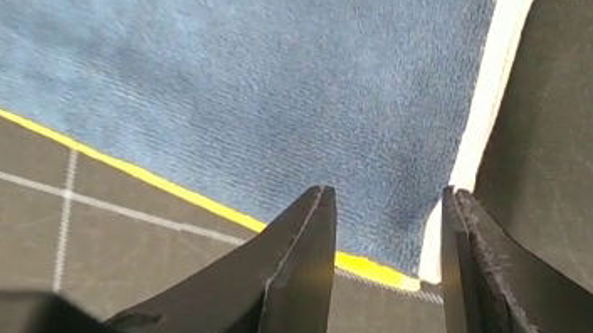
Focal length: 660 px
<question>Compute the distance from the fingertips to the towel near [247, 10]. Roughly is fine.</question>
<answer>10 centimetres</answer>
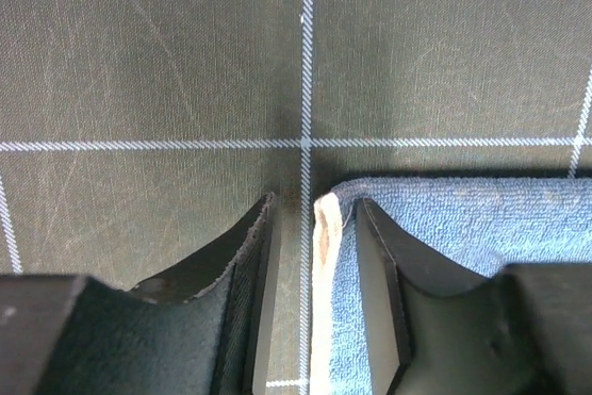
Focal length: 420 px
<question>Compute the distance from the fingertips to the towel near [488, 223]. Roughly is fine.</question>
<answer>6 centimetres</answer>
